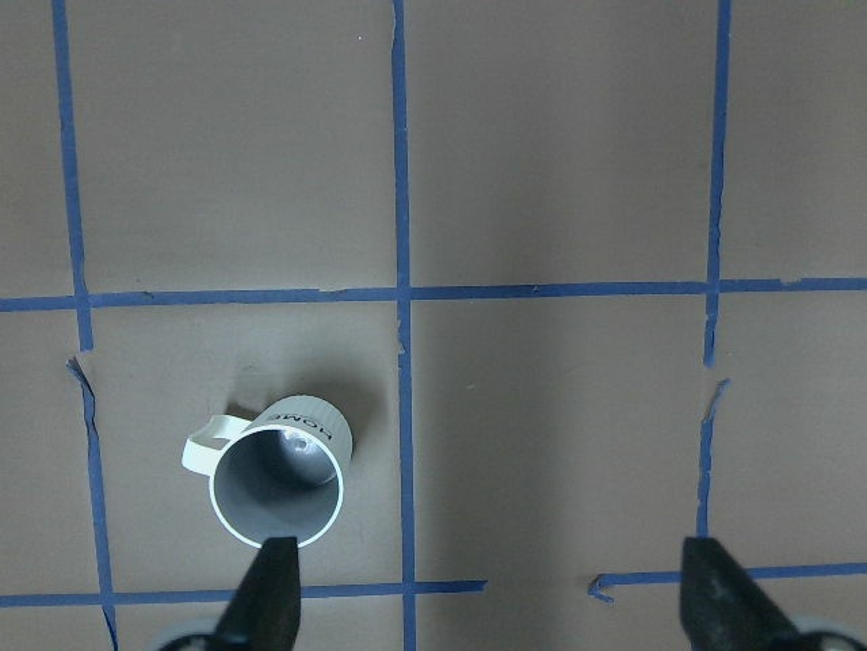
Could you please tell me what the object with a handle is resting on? The flat, grey-brown surface.
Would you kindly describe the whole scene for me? A white mug with dark lettering lies on its side on a flat, grey-brown surface, with its open end facing the camera. Strips of blue tape divide the surface into a rough grid, with a few gaps and loose ends. Two dark gripper fingers reach in from the bottom edge of the photo.
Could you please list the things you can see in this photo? A white mug, blue tape strips, a flat surface and two dark gripper fingers.
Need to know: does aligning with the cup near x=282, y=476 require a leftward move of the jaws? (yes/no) yes
